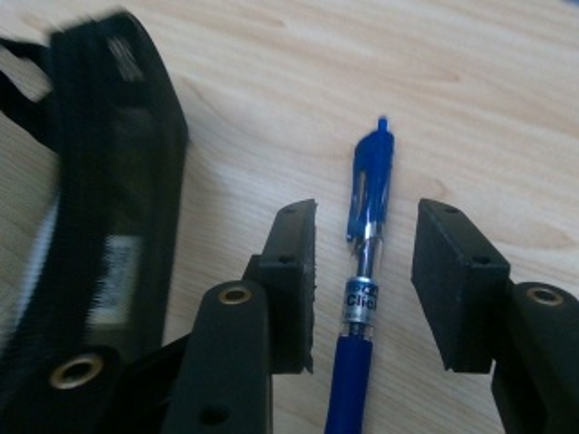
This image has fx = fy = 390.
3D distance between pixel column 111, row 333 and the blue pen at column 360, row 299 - 3 inches
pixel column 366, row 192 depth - 6 inches
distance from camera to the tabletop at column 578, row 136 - 6 inches
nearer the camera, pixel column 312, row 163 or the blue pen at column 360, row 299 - the blue pen at column 360, row 299
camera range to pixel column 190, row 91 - 8 inches
